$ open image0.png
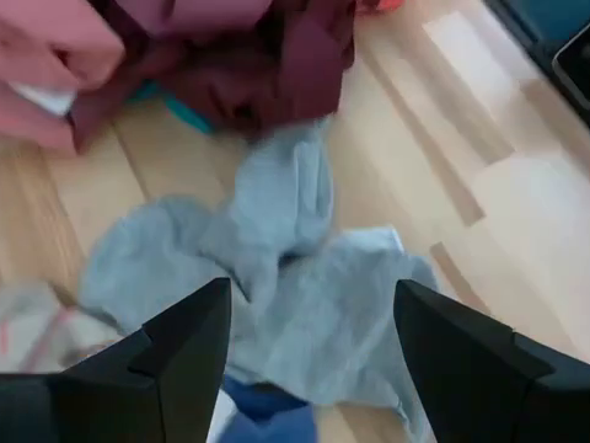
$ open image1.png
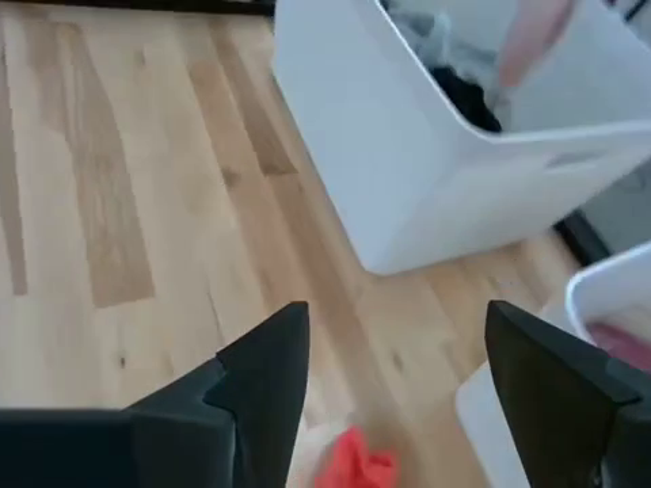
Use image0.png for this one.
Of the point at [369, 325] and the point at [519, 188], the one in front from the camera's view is the point at [369, 325].
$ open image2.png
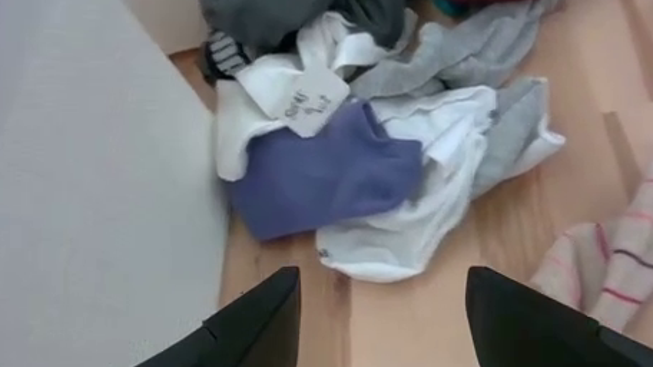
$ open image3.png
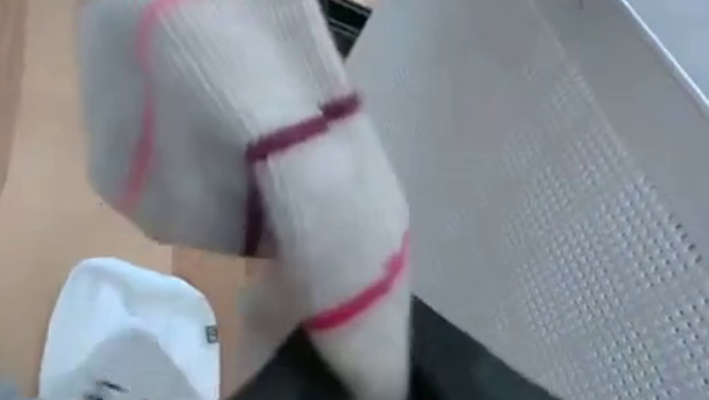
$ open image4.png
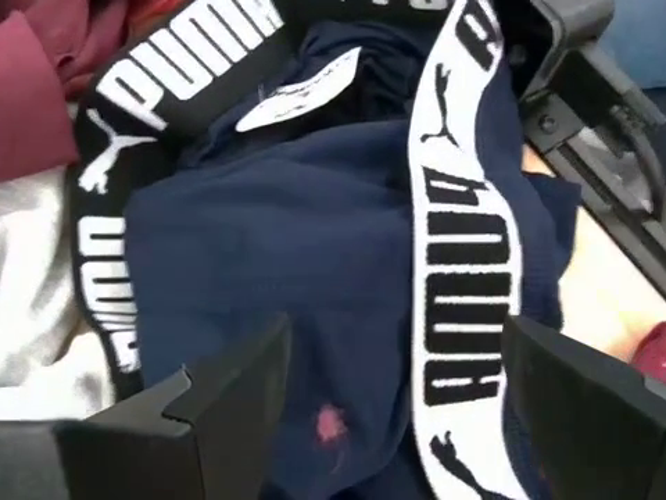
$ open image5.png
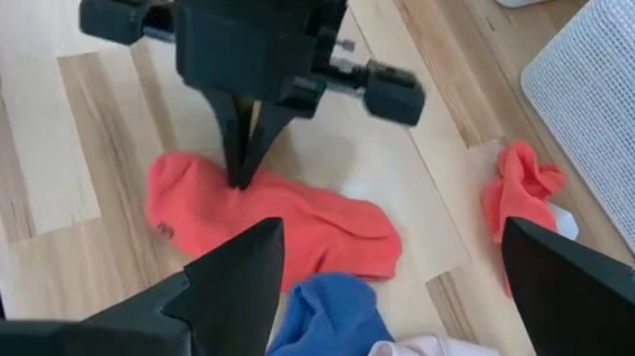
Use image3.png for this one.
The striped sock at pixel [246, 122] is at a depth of 7.4 centimetres.
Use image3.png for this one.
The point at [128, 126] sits 8.2 centimetres from the camera.
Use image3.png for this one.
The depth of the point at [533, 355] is 21.6 centimetres.
